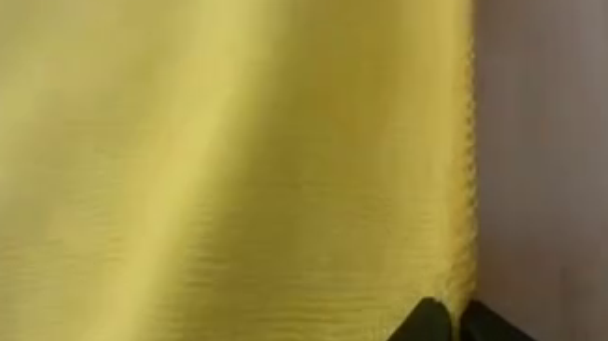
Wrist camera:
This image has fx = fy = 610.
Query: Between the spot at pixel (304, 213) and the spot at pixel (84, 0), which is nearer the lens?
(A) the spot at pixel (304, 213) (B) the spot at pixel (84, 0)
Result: (A)
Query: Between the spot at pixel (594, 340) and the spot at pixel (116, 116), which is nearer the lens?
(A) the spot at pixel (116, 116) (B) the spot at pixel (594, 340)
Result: (B)
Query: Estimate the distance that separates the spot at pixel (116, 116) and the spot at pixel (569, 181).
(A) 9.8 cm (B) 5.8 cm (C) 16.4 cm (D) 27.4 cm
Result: (A)
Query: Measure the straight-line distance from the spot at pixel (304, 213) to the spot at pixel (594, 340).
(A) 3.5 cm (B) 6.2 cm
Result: (B)
